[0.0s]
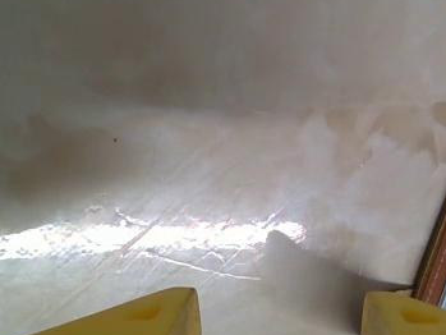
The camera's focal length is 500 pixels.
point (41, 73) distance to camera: 0.103 m.
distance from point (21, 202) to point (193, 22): 0.053 m.
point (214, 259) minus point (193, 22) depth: 0.026 m.
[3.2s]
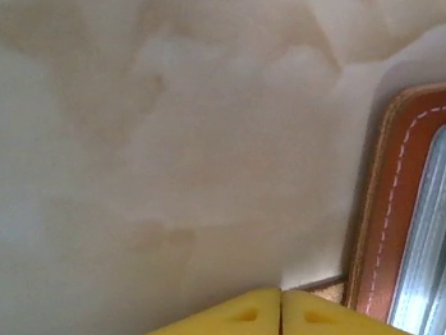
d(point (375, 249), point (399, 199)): 0.012 m.
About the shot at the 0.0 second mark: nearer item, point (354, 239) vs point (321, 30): Point (321, 30).
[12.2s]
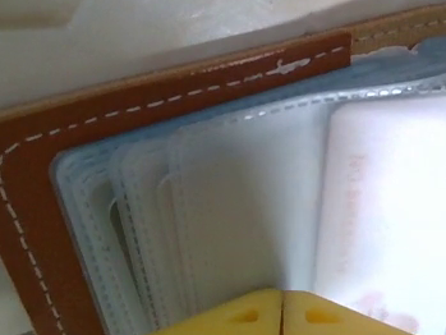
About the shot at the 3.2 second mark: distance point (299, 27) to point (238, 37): 0.009 m.
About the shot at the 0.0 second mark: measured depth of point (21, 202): 0.112 m.
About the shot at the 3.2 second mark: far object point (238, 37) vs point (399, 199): Point (399, 199).
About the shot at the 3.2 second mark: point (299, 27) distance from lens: 0.068 m.
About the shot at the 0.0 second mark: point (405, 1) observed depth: 0.124 m.
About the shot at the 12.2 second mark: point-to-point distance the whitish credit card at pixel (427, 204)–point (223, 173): 0.037 m.
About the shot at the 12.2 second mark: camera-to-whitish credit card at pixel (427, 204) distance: 0.085 m.
